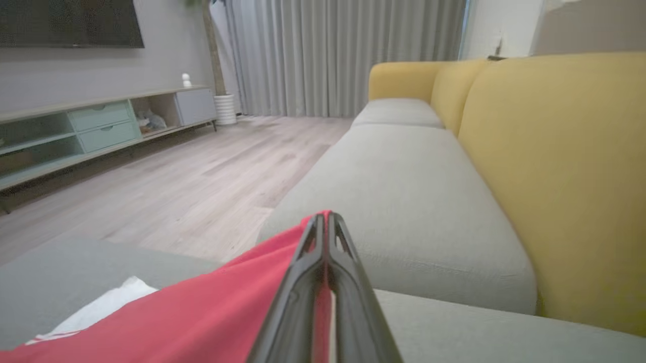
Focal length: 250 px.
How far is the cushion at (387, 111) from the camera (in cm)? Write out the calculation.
Actual size ≈ 50.9 cm
Edge pixels: (361, 111), (435, 113)
Size in the image = √((435 - 361)² + (113 - 111)²) = 74 px
Distance = focal length · actual size / size in the image = 250 · 50.9 / 74 = 172.0 cm
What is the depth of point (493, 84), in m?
0.911
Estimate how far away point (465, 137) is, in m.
1.133
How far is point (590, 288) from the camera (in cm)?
37.7
